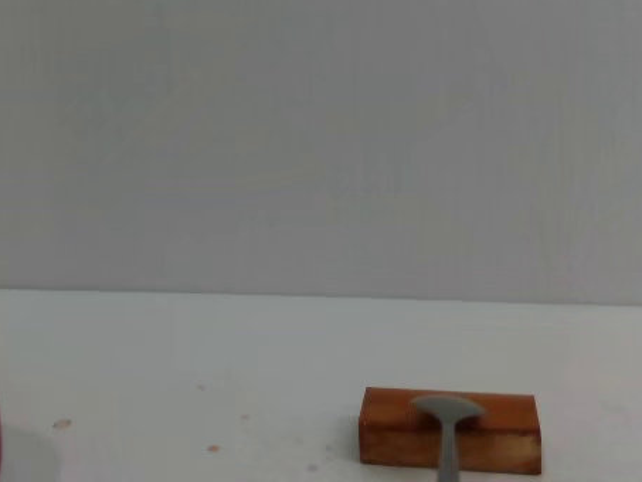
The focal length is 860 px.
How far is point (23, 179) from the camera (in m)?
0.49
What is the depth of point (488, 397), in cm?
31.2
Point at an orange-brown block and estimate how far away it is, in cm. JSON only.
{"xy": [397, 435], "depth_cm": 30.1}
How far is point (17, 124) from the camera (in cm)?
48.7
